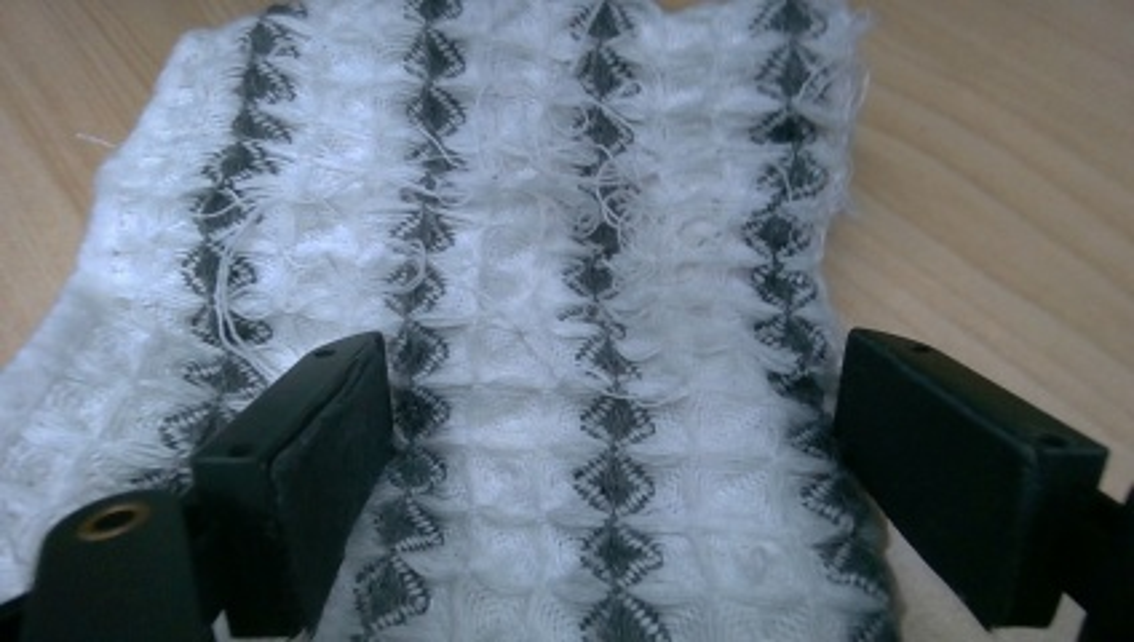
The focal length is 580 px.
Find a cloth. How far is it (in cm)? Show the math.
Location: (536, 201)
Endpoints: (46, 320), (833, 320)
Size in pixels = 833 − 46 = 787 px
True size ≈ 13.3 cm
Depth = focal length × true size ÷ size in pixels = 580 × 13.3 ÷ 787 = 9.8 cm
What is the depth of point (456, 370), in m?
0.094
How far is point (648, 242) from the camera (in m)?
0.104
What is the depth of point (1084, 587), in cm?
6.0
